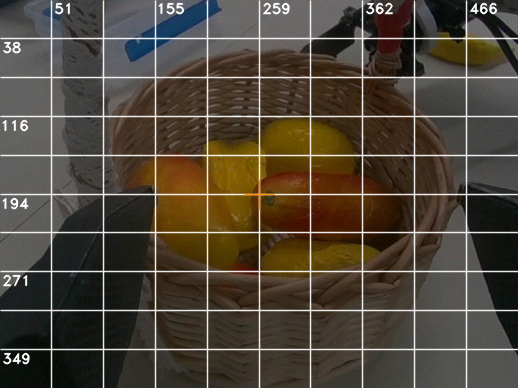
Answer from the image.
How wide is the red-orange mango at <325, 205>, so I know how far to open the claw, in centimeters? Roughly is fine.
Approx. 4 cm
